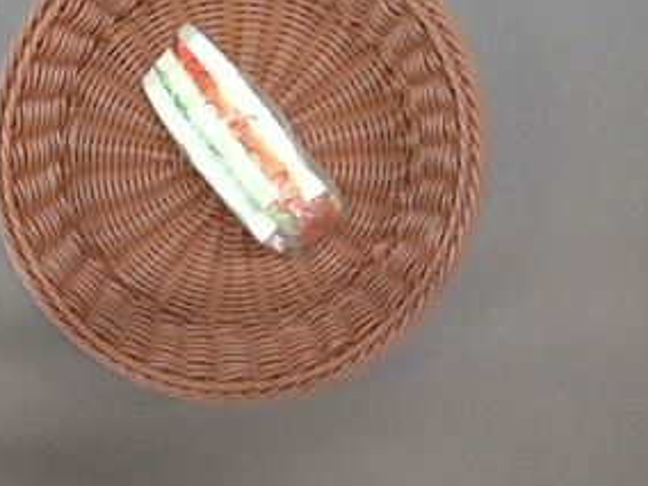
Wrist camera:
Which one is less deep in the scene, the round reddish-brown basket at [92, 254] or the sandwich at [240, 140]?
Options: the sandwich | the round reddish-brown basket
the sandwich
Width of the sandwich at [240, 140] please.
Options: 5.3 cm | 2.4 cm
5.3 cm
